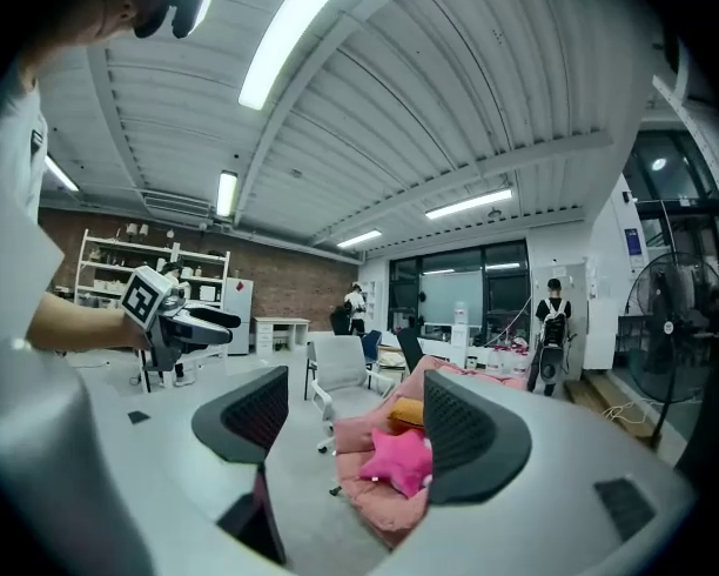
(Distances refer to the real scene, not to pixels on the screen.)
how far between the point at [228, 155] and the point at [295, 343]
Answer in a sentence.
A string stretched from the point at [228, 155] to the point at [295, 343] would measure 3.91m.
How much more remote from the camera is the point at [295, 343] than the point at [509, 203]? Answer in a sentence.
From the viewpoint, the point at [295, 343] is farther than the point at [509, 203] by approximately 1.77m.
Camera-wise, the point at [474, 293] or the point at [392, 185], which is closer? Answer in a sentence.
Checking the point at [474, 293] against the point at [392, 185], the one with less depth is the point at [392, 185].
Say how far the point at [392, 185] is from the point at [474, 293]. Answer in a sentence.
A string stretched from the point at [392, 185] to the point at [474, 293] would measure 2.85m.
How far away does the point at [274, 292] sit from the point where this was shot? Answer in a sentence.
The point at [274, 292] lies at roughly 4.07m from the camera.
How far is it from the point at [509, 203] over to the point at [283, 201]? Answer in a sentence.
The segment joining the point at [509, 203] and the point at [283, 201] has a length of 3.87m.
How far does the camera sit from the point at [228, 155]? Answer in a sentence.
The scene depth at the point at [228, 155] is 1.53m.
